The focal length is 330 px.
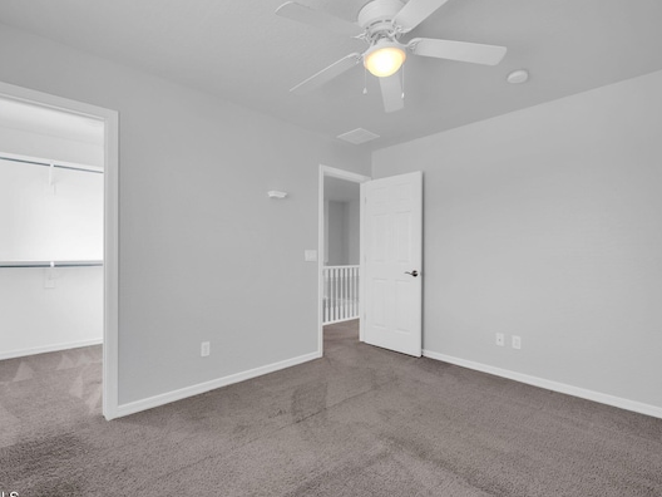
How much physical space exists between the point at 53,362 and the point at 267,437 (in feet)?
9.82

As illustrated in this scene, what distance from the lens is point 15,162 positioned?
3.81 m

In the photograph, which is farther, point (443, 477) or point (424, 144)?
point (424, 144)

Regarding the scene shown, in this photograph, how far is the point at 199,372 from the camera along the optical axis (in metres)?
2.91

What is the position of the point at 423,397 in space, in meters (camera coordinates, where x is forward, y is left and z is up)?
(2.84, -0.79, -1.27)

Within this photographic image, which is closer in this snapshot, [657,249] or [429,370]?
[657,249]

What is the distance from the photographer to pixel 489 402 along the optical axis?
276 cm

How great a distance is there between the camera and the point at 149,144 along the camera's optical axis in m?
2.65

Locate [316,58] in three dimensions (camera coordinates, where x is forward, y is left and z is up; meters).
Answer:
(2.39, 0.10, 1.34)

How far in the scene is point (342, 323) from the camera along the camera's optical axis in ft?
19.2

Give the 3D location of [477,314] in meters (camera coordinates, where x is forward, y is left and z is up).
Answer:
(3.54, -1.55, -0.70)

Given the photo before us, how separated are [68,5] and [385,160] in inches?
132

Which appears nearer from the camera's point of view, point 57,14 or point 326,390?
point 57,14

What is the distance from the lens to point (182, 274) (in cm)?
282

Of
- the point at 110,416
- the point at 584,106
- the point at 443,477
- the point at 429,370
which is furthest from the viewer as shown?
the point at 429,370

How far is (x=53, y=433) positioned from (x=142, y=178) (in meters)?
1.87

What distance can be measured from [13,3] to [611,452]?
174 inches

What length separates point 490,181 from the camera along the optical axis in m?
3.46

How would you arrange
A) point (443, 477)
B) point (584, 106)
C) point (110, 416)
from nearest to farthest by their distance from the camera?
1. point (443, 477)
2. point (110, 416)
3. point (584, 106)

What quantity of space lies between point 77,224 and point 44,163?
76 cm

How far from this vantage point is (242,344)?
3198mm

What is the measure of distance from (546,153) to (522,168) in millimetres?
224

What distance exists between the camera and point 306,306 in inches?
148
